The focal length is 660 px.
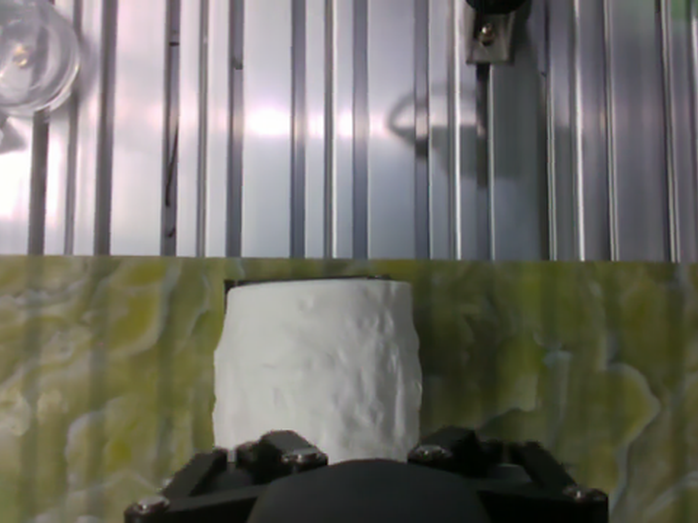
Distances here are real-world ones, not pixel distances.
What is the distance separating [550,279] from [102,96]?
12.00 inches

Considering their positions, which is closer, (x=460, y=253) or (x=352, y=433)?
(x=352, y=433)

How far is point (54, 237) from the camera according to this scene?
41.3 centimetres

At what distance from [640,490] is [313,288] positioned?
0.257 meters

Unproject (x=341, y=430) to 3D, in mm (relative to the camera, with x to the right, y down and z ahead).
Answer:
(-3, 74, 290)

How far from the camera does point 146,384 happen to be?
40.5 centimetres

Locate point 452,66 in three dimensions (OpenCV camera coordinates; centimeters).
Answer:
(6.8, -12.8, 42.5)

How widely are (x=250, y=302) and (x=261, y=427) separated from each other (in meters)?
0.056

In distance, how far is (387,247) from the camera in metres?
0.415

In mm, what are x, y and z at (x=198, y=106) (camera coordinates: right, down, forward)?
(-95, -98, 421)

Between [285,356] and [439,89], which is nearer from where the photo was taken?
[285,356]

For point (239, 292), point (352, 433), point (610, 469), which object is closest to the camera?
point (352, 433)

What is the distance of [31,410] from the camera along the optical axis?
0.403 meters

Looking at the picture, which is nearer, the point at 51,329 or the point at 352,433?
the point at 352,433

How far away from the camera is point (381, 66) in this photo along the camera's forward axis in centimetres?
42.4

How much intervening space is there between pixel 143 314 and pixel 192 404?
0.063 m

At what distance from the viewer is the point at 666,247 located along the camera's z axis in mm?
415

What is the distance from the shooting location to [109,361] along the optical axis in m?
0.406

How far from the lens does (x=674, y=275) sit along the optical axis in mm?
412

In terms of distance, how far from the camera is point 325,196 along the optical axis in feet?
1.371

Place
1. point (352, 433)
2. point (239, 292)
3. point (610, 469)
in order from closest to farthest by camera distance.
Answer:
point (352, 433) < point (239, 292) < point (610, 469)

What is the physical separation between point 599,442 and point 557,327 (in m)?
0.075

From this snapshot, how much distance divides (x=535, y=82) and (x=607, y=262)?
0.412 feet
